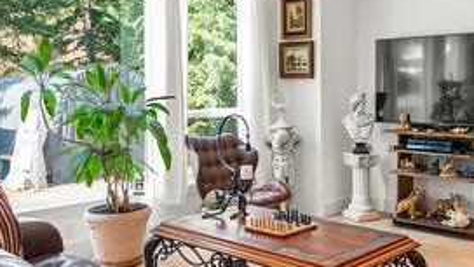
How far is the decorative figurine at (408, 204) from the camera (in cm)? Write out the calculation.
Edge pixels: (395, 210), (425, 210)
Actual size ≈ 27.0 cm
Apparent size = 425 − 395 = 30 px
Focal length ≈ 530 px
Distance = focal length × actual size ÷ apparent size = 530 × 27.0 ÷ 30 = 477.0 cm
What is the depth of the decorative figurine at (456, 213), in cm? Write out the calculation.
Edge pixels: (442, 220), (470, 220)
Actual size ≈ 23.8 cm
Apparent size = 470 − 442 = 28 px
Distance = focal length × actual size ÷ apparent size = 530 × 23.8 ÷ 28 = 450.5 cm
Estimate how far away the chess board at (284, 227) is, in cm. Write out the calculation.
Edge pixels: (245, 221), (315, 228)
Actual size ≈ 35.8 cm
Apparent size = √((315 − 245)² + (228 − 221)²) = 70 px
Distance = focal length × actual size ÷ apparent size = 530 × 35.8 ÷ 70 = 271.1 cm
